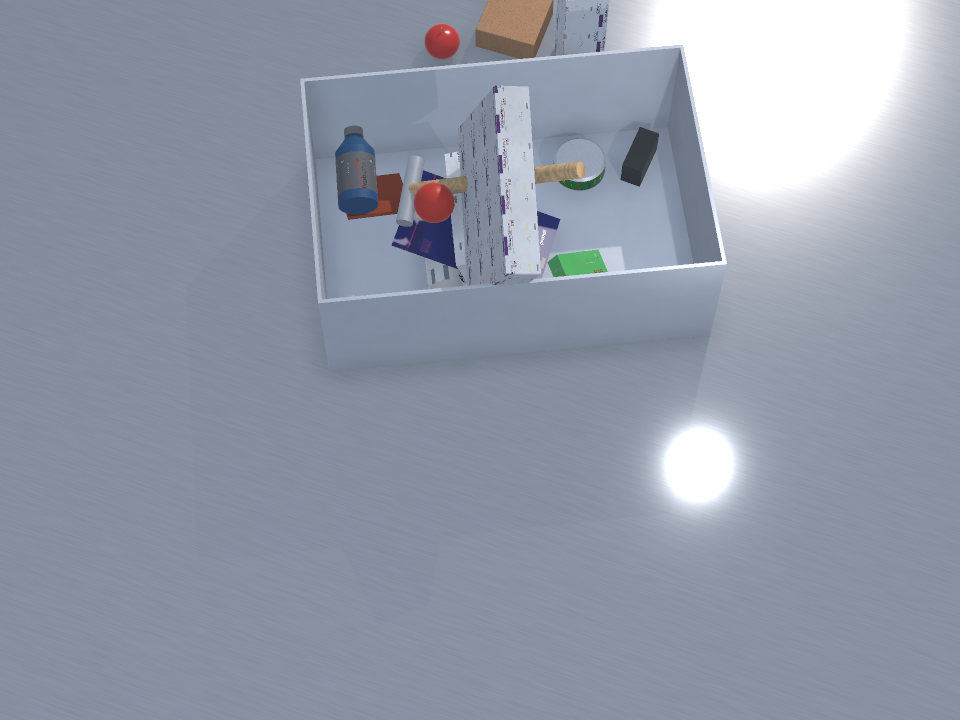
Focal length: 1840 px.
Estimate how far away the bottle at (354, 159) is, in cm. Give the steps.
Physical size ~ 14.0 cm
Opposite edges: (353, 126), (358, 213)
Apparent size = sqrt((358 - 353)**2 + (213 - 126)**2) = 87 px
Distance from the camera = focal length * physical size / apparent size = 1840 * 14.0 / 87 = 296.1 cm
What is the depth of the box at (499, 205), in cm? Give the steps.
Physical size ~ 28.8 cm
Opposite edges: (492, 88), (504, 284)
Apparent size = sqrt((504 - 492)**2 + (284 - 88)**2) = 196 px
Distance from the camera = focal length * physical size / apparent size = 1840 * 28.8 / 196 = 270.4 cm
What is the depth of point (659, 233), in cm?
297.2
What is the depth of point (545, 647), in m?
2.656
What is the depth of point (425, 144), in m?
3.035
